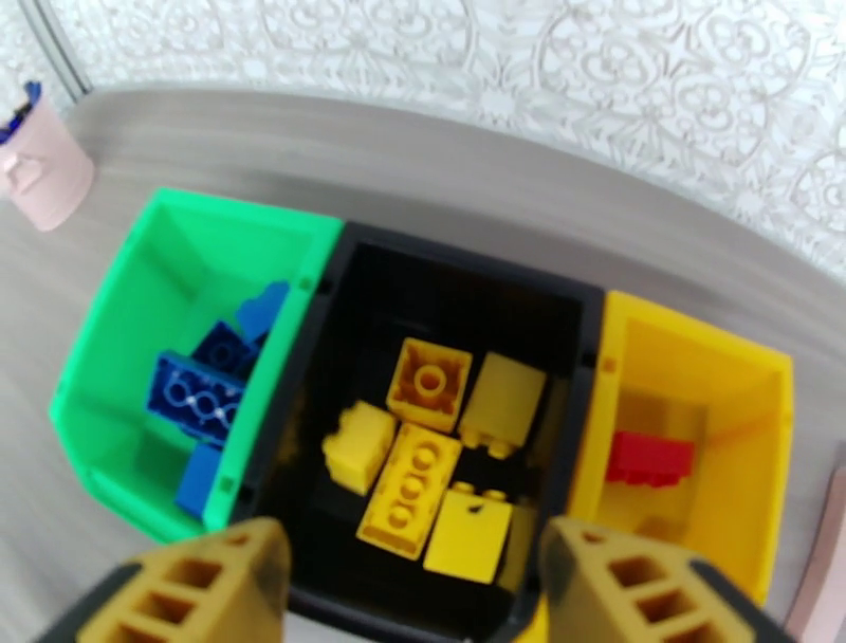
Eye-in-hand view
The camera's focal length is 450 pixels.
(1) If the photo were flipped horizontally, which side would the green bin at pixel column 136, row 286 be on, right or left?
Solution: right
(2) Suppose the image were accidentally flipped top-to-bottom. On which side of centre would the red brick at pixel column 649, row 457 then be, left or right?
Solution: right
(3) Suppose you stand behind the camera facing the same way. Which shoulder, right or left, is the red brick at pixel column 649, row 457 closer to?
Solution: right
